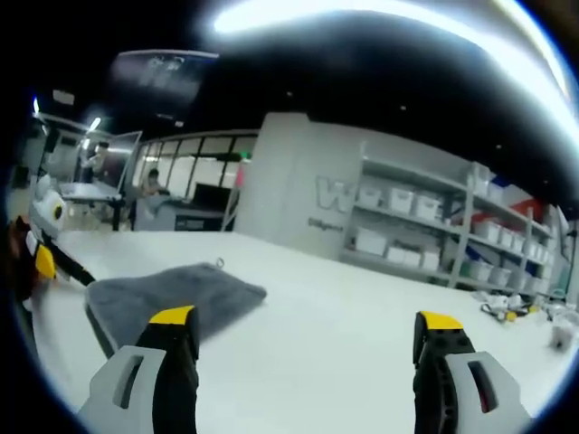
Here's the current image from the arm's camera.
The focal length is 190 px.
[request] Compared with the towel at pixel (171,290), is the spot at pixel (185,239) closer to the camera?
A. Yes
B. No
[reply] B. No
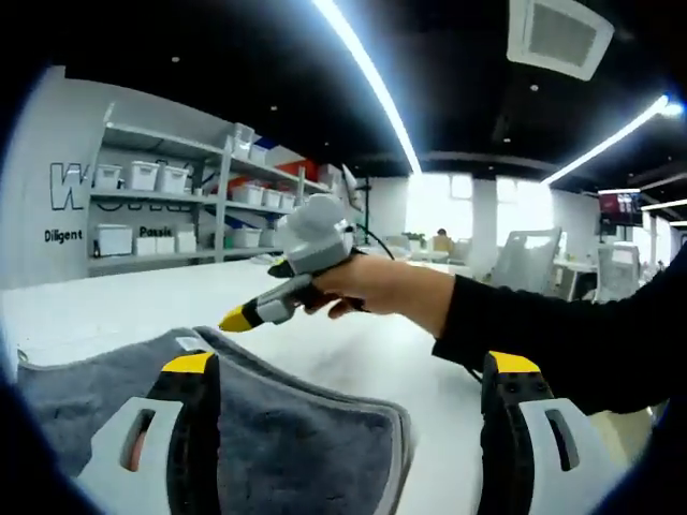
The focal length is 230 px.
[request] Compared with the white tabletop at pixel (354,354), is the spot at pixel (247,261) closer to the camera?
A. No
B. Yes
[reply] A. No
